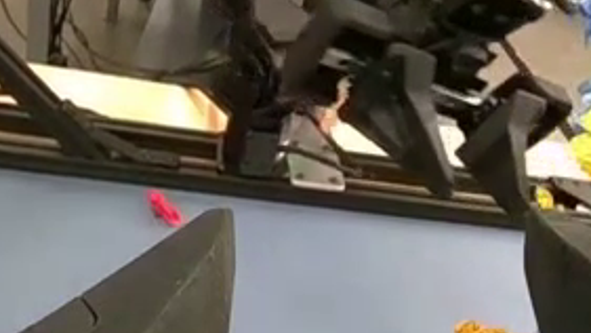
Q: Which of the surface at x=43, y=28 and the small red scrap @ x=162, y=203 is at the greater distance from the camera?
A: surface at x=43, y=28
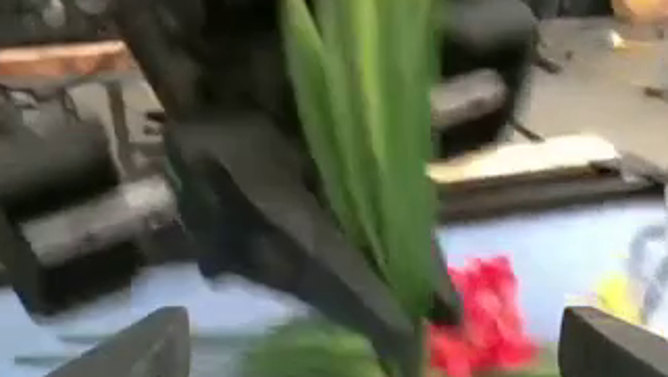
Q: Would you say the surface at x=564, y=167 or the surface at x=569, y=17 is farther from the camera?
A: surface at x=569, y=17
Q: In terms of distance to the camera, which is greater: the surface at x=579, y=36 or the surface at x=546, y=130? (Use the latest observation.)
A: surface at x=579, y=36
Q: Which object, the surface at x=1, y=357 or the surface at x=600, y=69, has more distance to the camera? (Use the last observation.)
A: surface at x=600, y=69
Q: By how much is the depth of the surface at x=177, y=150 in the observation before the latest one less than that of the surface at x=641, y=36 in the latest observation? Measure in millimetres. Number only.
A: 3977
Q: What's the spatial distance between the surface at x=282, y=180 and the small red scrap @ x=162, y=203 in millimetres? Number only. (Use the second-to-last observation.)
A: 111
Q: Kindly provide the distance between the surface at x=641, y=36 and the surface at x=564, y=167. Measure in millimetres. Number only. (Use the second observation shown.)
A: 4380
